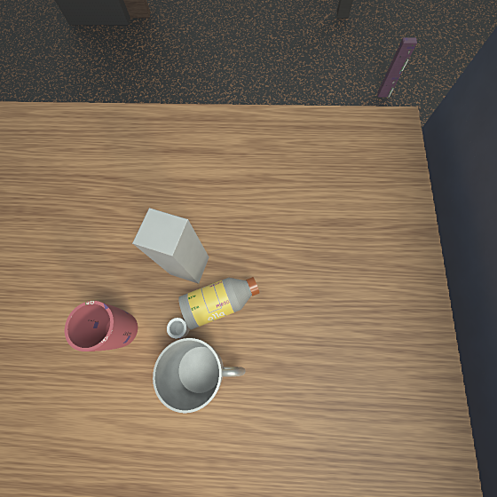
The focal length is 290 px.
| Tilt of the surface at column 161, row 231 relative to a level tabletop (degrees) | 0 |
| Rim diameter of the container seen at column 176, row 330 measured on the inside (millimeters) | 24 |
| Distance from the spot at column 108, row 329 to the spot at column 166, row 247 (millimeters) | 240 |
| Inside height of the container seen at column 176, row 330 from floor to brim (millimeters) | 29 |
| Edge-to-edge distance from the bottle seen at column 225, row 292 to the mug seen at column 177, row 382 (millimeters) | 22 |
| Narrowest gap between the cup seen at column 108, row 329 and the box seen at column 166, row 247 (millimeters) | 90 |
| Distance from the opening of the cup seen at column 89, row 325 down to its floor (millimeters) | 98 |
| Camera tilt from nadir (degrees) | 19 |
